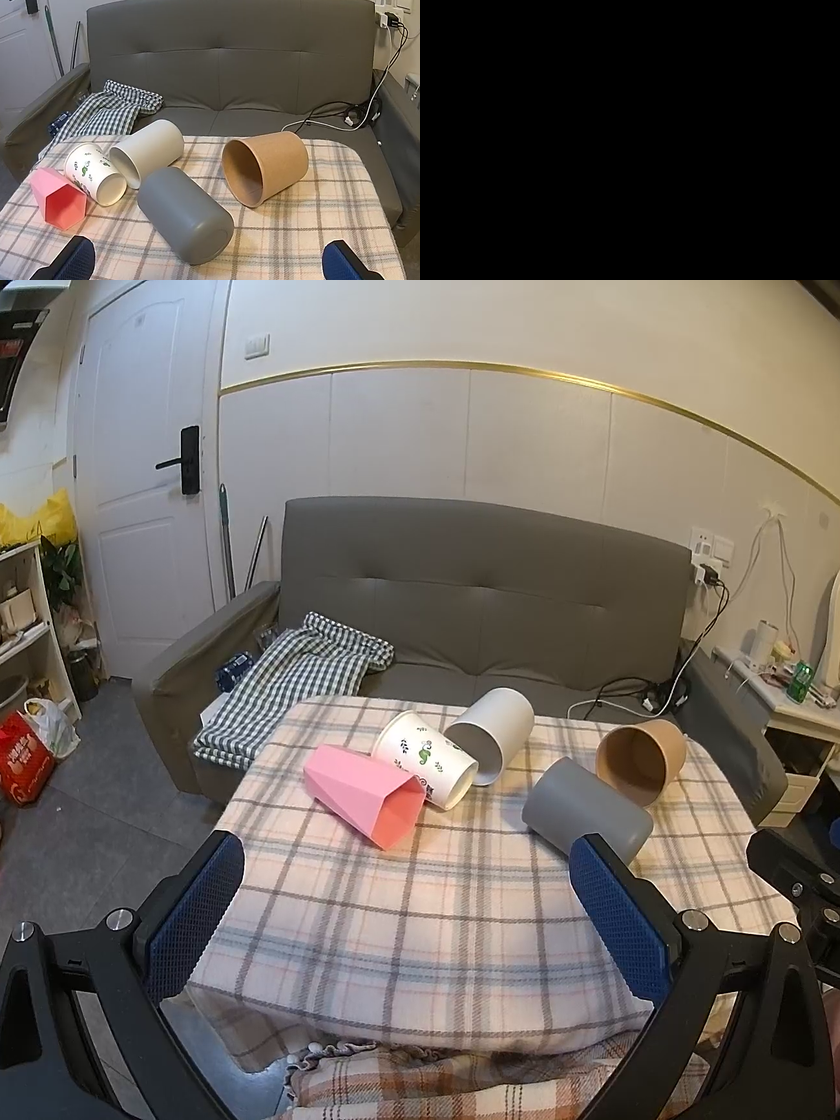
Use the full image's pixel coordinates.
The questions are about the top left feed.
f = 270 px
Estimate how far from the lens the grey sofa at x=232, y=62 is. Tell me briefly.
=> 943 millimeters.
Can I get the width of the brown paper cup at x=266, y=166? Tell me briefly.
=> That'd be about 79 millimeters.
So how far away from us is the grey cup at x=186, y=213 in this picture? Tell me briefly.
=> 267 millimeters or so.
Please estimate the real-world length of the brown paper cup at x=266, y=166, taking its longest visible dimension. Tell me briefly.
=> Roughly 117 millimeters at its longest.
